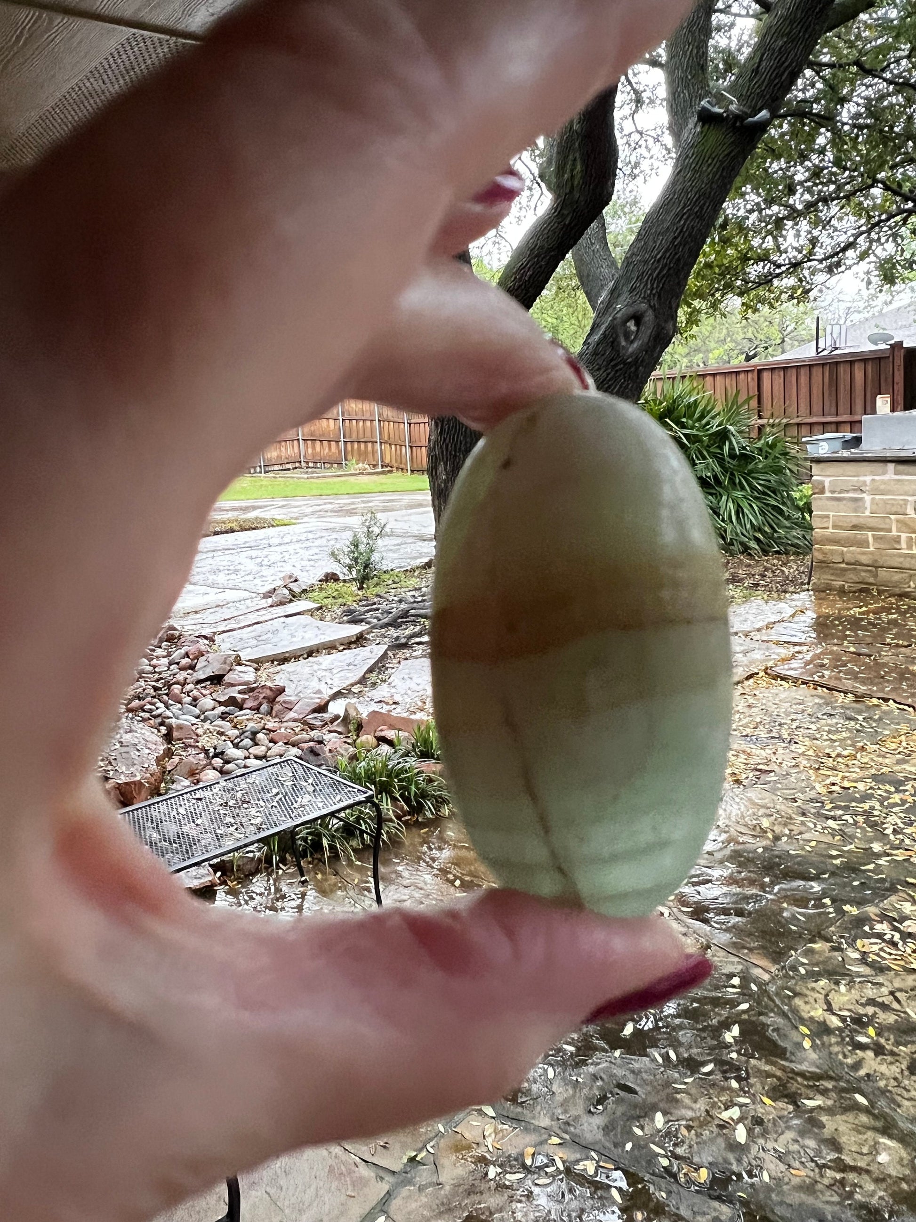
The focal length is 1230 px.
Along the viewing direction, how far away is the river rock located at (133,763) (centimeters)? 313.0 centimeters
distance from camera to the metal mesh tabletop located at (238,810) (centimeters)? 275.0 centimeters
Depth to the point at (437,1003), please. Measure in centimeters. 110.7 centimeters
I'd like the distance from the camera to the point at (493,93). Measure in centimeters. 101.9 centimeters
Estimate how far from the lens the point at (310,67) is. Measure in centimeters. 99.7 centimeters
